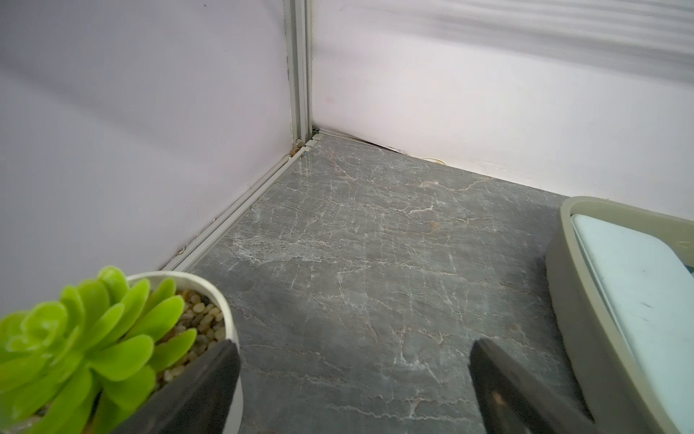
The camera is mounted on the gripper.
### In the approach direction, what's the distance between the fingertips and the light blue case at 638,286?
Approx. 87mm

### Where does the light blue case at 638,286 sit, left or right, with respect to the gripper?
Right

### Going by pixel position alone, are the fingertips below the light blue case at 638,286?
Yes

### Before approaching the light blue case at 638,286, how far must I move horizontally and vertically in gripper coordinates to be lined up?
232mm right, then 49mm down

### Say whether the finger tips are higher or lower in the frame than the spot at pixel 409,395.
Higher

